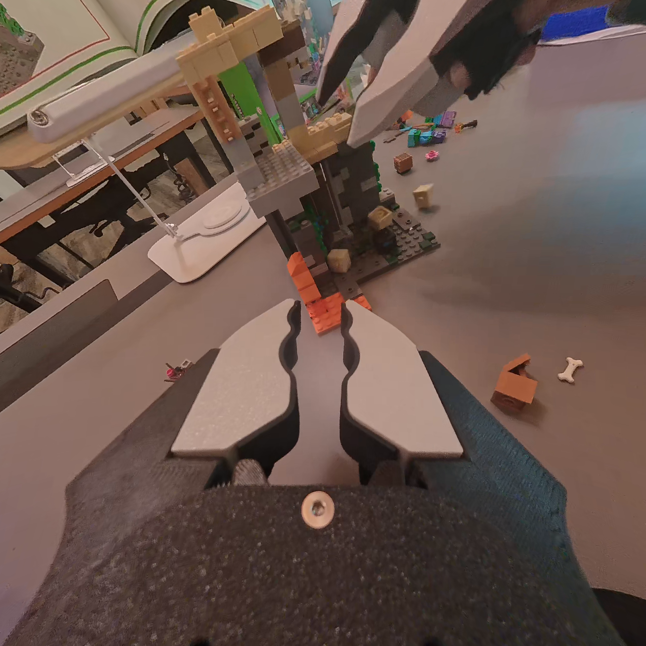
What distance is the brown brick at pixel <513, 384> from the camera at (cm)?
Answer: approx. 14.0 cm
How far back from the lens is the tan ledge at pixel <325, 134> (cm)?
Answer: approx. 21.6 cm
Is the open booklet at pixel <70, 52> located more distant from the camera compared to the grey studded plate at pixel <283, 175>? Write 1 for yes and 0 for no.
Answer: 1
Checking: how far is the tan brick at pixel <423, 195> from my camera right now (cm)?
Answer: approx. 26.2 cm
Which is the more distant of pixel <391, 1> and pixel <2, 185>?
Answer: pixel <2, 185>
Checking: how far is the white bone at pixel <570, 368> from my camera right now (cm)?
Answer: approx. 14.7 cm
